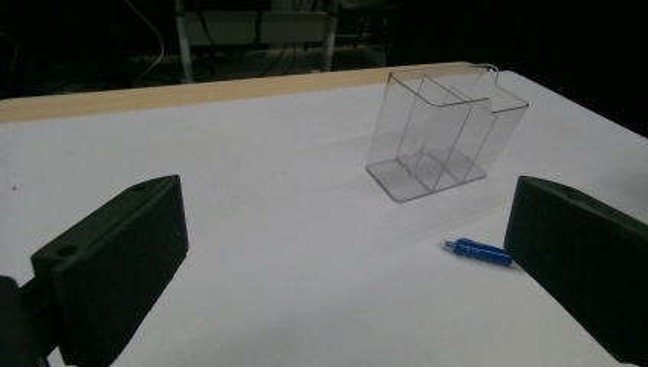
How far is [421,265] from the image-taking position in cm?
25.9

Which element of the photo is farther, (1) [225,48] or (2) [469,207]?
(1) [225,48]

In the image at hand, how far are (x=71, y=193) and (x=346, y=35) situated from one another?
2.412m

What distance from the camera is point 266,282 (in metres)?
0.231

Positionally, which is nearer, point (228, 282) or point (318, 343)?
point (318, 343)

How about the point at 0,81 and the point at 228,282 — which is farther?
the point at 0,81

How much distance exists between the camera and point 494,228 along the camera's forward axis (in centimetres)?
30.1

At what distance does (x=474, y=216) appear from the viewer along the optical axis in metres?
0.309

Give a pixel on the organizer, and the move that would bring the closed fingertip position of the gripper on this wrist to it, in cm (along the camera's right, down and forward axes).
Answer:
(439,138), offset (8.3, -3.9, 15.6)

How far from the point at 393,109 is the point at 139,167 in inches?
9.20

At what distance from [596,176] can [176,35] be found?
1.850m

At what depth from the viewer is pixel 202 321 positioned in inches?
8.05

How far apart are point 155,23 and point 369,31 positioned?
1475 mm

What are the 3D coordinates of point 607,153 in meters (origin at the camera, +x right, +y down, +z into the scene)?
(0.374, -0.040, 0.435)

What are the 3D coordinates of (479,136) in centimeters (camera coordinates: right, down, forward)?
(13.8, -4.2, 29.6)

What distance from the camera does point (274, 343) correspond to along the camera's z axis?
201mm

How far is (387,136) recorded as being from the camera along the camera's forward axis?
0.984 ft

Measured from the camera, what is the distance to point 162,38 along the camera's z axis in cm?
166.8
